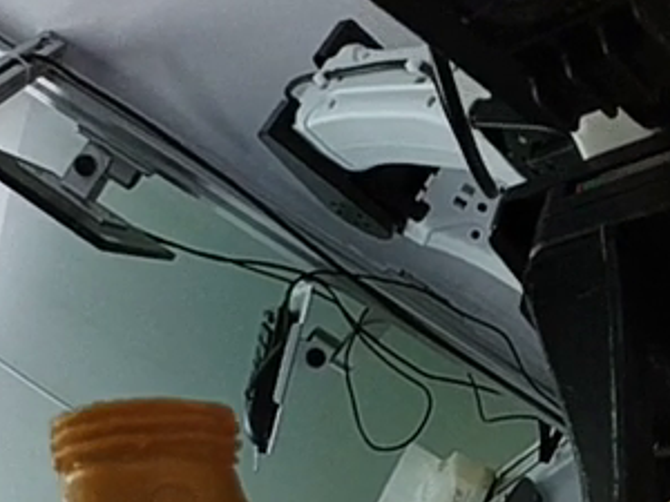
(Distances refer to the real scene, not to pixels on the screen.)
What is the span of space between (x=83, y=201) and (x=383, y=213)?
0.42m

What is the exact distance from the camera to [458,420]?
0.93 m

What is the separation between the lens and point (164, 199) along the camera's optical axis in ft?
2.87

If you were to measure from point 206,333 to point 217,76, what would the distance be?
84.1 cm

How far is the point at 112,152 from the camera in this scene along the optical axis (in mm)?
781

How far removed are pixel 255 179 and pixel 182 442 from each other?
28.23 inches

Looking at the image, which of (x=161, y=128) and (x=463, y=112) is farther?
(x=161, y=128)

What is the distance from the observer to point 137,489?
0.07m

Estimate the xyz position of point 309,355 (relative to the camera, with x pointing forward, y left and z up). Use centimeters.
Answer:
(94.4, 3.2, -12.9)

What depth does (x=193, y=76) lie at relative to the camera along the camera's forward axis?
0.73m

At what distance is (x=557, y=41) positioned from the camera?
0.353ft

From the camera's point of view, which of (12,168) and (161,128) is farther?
(161,128)

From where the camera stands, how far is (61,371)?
5.643 ft

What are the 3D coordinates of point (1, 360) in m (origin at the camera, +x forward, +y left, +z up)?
(1.780, 0.832, -0.251)

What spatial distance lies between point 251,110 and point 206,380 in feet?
3.10

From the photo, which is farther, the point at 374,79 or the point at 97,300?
the point at 97,300

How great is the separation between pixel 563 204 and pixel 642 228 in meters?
0.02

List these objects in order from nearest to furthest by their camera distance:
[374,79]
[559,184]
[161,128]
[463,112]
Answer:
[559,184], [463,112], [374,79], [161,128]

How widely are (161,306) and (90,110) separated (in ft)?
2.55

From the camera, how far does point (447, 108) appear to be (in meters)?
0.33

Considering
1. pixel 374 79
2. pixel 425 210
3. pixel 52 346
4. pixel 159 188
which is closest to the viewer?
pixel 374 79

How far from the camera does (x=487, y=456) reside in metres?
0.96

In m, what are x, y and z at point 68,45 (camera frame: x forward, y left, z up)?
(0.761, 0.280, 0.218)
